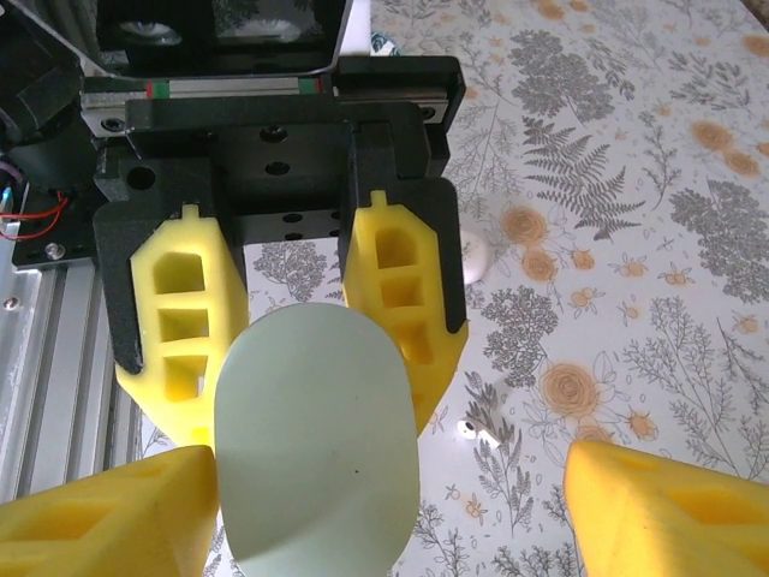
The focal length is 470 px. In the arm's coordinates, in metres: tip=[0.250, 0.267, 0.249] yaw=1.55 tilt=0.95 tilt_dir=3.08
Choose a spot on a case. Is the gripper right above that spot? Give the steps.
Case: pixel (315, 445)
Going straight down, the gripper lands at: (393, 467)
Gap right in the picture ~ -0.015 m
Gap up in the picture ~ 0.004 m
Picture right, in the arm's axes = (cos(yaw), sin(yaw)) = (cos(1.55), sin(1.55)) = (0.021, 1.000)
Picture up, in the arm's axes = (-sin(yaw), cos(yaw)) = (-1.000, 0.021)
Move = gap right * picture right + gap up * picture up = -0.015 * (0.021, 1.000) + 0.004 * (-1.000, 0.021) = (-0.004, -0.015) m
Goal = tip + move = (0.250, 0.267) + (-0.004, -0.015) = (0.246, 0.252) m
Length of the move = sqrt((-0.004)**2 + (-0.015)**2) = 0.016 m
Lined up (within 0.02 m)? 0.016 < 0.02, so yes
